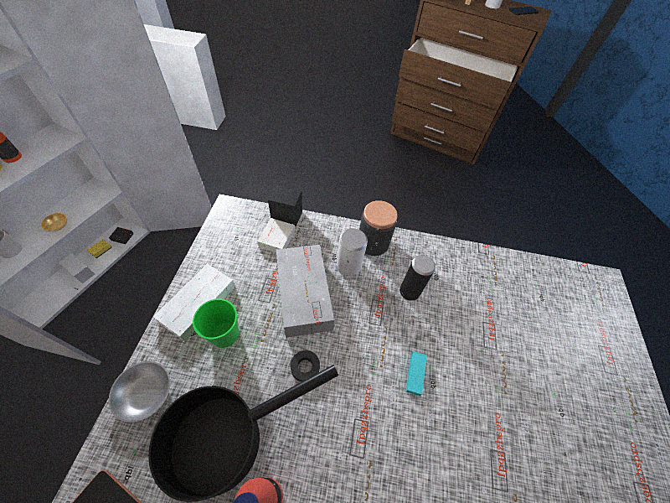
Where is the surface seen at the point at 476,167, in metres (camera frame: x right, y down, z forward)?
(0.973, -0.580, 2.298)

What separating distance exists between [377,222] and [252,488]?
56.3 centimetres

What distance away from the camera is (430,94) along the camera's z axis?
194.2 cm

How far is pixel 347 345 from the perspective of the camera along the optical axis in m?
0.760

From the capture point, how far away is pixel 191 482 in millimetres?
600

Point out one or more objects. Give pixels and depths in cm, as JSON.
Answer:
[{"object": "pot", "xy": [213, 438], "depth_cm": 64.0}, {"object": "box", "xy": [192, 299], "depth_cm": 76.4}, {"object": "bowl", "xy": [139, 391], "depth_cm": 67.8}, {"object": "can", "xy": [351, 251], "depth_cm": 76.8}]

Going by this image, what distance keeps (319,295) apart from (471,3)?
1.855 m

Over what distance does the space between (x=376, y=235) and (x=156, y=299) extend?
1287 mm

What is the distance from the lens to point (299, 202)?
910 mm

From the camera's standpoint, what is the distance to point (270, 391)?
0.696 meters

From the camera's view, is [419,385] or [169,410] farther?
[419,385]

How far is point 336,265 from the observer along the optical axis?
87.9 centimetres

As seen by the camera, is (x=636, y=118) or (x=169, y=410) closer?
(x=169, y=410)

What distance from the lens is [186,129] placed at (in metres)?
2.349

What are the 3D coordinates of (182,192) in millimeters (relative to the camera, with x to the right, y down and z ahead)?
(-752, -292, 1650)

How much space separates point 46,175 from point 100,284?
1.776 feet

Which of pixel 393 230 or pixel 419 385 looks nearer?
pixel 419 385

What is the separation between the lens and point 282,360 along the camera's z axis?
73.4 centimetres
